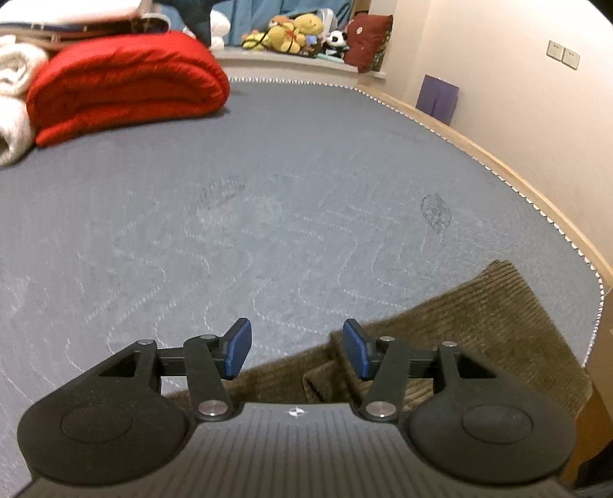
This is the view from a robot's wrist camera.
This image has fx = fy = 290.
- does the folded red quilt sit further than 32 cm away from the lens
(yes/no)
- Yes.
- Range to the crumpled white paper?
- I can't answer that: there isn't a crumpled white paper in the photo.
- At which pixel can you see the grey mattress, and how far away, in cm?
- (267, 214), 39.0 cm
